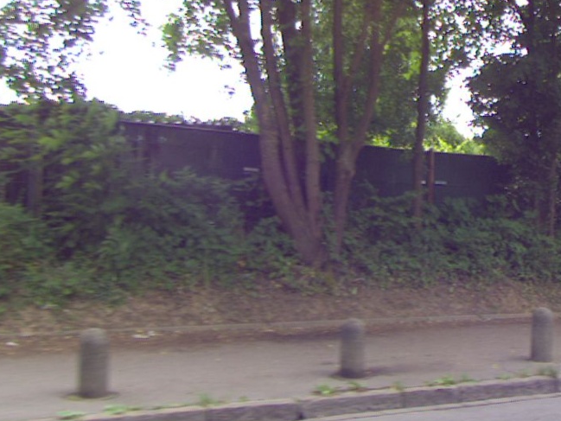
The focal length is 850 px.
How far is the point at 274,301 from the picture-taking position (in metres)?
11.8

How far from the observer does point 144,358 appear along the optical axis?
8684 mm

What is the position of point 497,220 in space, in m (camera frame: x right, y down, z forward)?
(3.84, 0.18, 14.71)

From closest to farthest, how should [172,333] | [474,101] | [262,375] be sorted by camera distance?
[262,375], [172,333], [474,101]

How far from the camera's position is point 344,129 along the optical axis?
1318cm

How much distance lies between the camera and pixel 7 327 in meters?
10.1

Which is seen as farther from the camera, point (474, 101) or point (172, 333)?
point (474, 101)

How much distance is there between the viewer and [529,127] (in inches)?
612

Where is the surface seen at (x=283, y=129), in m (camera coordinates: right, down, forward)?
(0.07, -1.15, 12.70)

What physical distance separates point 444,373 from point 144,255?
497 cm

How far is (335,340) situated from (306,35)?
4.59 metres

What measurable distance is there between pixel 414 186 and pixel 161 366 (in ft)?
22.2

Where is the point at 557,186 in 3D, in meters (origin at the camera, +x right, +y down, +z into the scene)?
(5.70, -0.49, 16.99)

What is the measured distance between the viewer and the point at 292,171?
1279 cm

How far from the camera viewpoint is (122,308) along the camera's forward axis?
1091cm

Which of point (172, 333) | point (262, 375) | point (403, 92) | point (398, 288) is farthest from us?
point (403, 92)

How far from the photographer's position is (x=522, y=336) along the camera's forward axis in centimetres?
1073

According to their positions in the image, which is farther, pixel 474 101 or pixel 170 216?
pixel 474 101

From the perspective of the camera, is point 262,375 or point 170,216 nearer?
point 262,375

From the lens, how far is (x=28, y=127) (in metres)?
12.0

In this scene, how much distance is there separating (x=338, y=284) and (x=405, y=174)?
3.70 m

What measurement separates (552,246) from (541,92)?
2688 millimetres

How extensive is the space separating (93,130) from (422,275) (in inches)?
213
